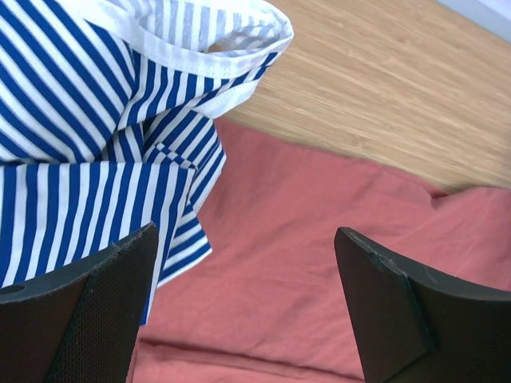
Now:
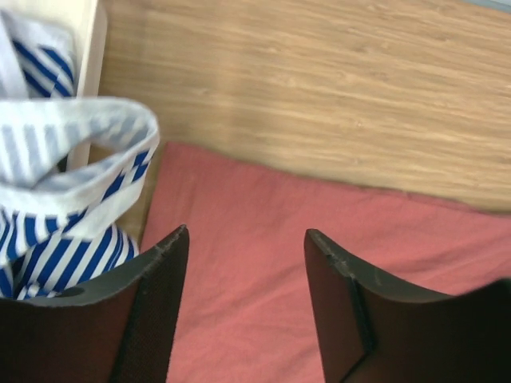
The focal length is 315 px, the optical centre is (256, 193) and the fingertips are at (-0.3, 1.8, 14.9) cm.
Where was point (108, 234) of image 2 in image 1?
[213, 126]
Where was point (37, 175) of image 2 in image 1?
[199, 48]
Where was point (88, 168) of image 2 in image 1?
[237, 51]
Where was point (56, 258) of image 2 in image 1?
[182, 126]
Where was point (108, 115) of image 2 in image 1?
[260, 16]
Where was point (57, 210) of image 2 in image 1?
[218, 72]
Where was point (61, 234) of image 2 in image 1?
[194, 106]
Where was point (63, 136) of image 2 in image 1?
[230, 21]
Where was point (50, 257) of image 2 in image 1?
[179, 123]
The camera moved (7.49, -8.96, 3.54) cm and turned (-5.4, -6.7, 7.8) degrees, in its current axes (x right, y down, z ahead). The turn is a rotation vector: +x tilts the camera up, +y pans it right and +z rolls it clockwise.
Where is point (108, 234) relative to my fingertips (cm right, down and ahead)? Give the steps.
In image 1: (213, 126)
Lens distortion: small
With the camera's turn undone = (213, 126) rotated by (5.4, 6.7, -7.8) degrees = (239, 99)
Shift in y = 99 - 234 = -135 px
Pixels from centre = 99 - 193 = -94 px
Depth = (focal length · move down - pixels from centre · move ahead) / shift = (315 · (-8.96) - (-94) · 3.54) / (-135) = (-2822.4 - (-332.76)) / (-135) = -2489.64 / (-135) = 18.4 cm
Right of the camera = (x - centre x) · depth / focal length = (108 - 256) · 18.4 / 315 = -8.6 cm
Down from the camera = (y - centre y) · depth / focal length = (234 - 193) · 18.4 / 315 = 2.4 cm
From the fingertips = (right, down, depth) - fingertips = (-8.6, 2.4, 18.4) - (-0.3, 1.8, 14.9) = (-8.3, 0.6, 3.5) cm
Would the fingertips close on that exact spot? no
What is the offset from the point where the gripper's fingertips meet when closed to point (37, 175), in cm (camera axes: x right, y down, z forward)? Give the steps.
In image 1: (199, 48)
Lens distortion: small
With the camera's turn undone = (199, 48) rotated by (5.4, 6.7, -7.8) degrees = (213, 20)
Shift in x = 213 - 37 = 176 px
Pixels from centre = 213 - 256 = -43 px
Depth = (focal length · move right - pixels from centre · move ahead) / shift = (315 · 7.49 - (-43) · 3.54) / 176 = (2359.35 - (-152.22)) / 176 = 2511.57 / 176 = 14.3 cm
Right of the camera ≈ -10.1 cm
Down from the camera ≈ -0.8 cm
From the fingertips = (right, down, depth) - fingertips = (-10.1, -0.8, 14.3) - (-0.3, 1.8, 14.9) = (-9.8, -2.6, -0.6) cm
Would the fingertips close on that exact spot? no
